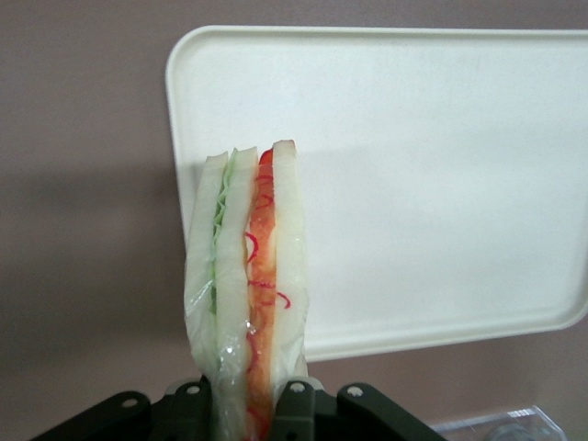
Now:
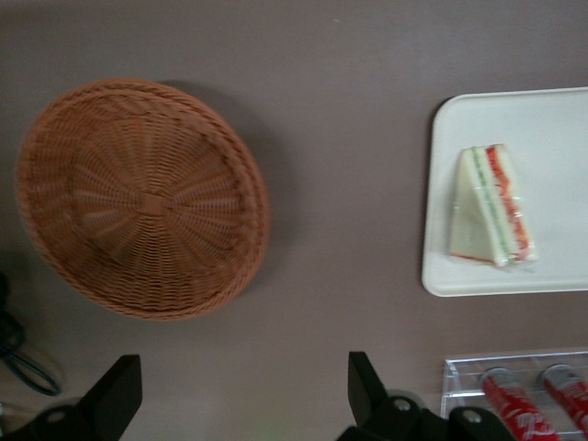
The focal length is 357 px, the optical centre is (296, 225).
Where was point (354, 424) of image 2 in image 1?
out of view
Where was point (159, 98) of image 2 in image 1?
out of view
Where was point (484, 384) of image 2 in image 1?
out of view
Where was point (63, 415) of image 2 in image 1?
on the gripper
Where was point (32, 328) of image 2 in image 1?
out of view
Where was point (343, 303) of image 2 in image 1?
[76, 392]
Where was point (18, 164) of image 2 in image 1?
out of view
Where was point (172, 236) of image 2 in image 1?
out of view
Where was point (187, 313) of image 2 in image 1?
out of view
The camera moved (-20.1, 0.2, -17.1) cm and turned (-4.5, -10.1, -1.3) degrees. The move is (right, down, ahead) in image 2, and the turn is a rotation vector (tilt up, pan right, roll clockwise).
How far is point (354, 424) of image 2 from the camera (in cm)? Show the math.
In image 1: out of view, so can't triangulate
Depth by eye: about 58.4 cm
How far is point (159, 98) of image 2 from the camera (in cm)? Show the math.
In image 1: out of view, so can't triangulate
Depth by eye: about 36.3 cm
